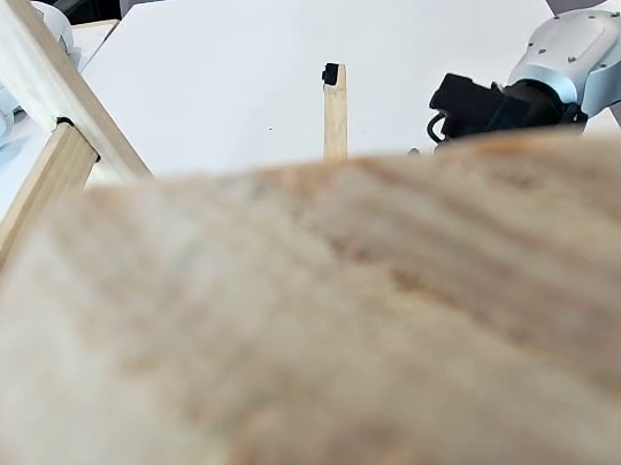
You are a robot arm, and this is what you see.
(1) Work out how far point column 376, row 270 is from the camera's viewpoint. Answer in centimeters.
Solution: 13.2
(2) Between point column 604, row 25 and point column 245, row 69, what's closest to the camera?
Solution: point column 604, row 25
(3) Compared with point column 391, row 326, is point column 199, row 150 farther from the camera? Answer yes or no.
Solution: yes
(4) Which is nearer to the camera, would you say: point column 366, row 13 or point column 507, row 49?
Solution: point column 507, row 49
(5) Estimate how far point column 507, row 49 lies from point column 366, row 13 in the physical scene. Answer in centimeters.
Solution: 21.5
